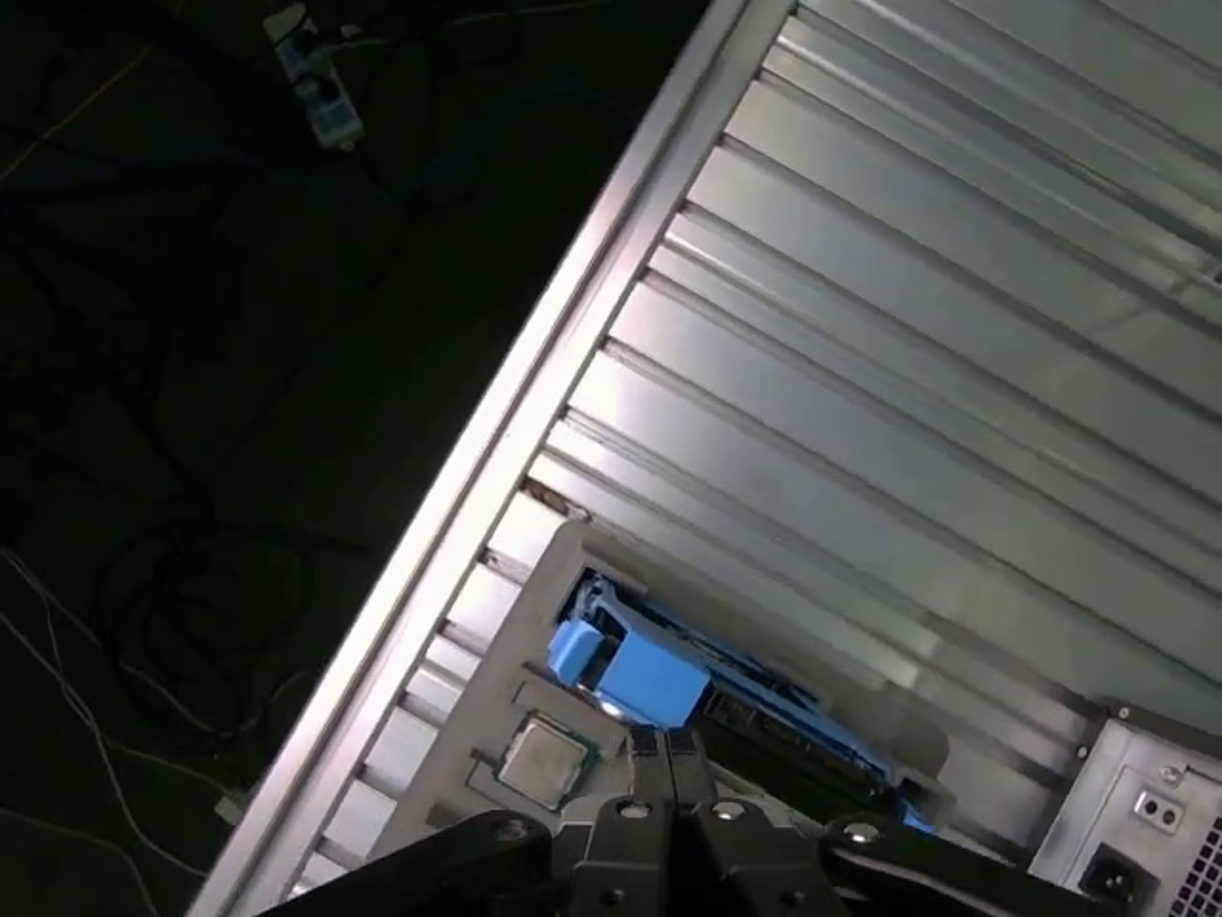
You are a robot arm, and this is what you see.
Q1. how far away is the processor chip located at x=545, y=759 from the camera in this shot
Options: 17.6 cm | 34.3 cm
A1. 34.3 cm

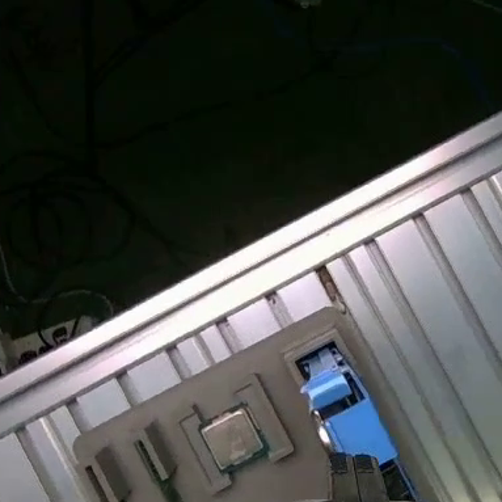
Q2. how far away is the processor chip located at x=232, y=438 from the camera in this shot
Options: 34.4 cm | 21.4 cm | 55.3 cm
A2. 34.4 cm

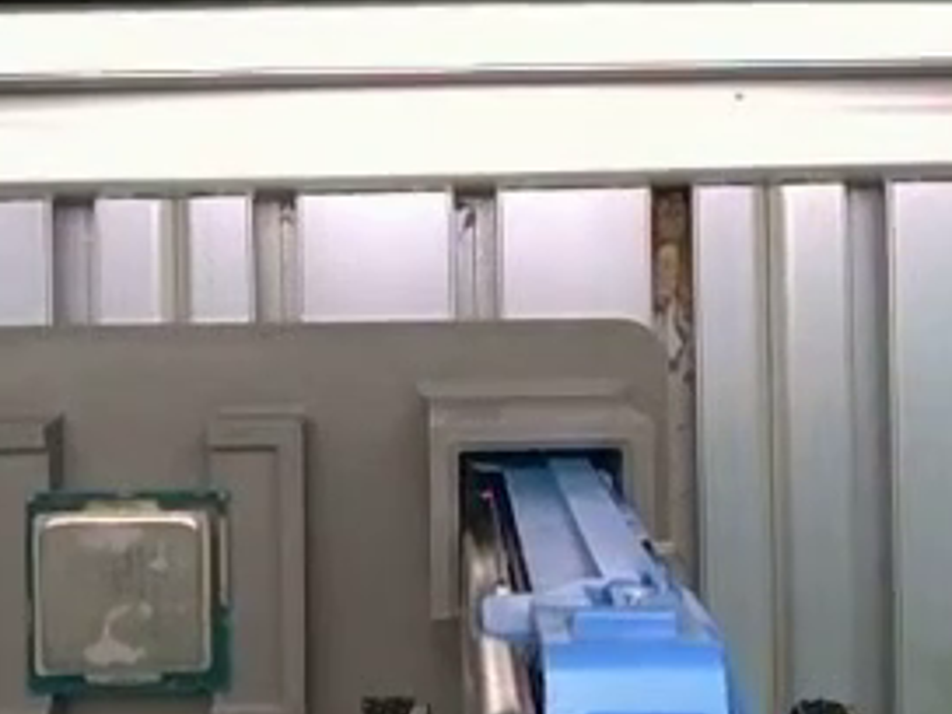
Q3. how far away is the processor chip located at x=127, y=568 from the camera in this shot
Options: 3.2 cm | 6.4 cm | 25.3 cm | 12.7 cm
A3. 25.3 cm

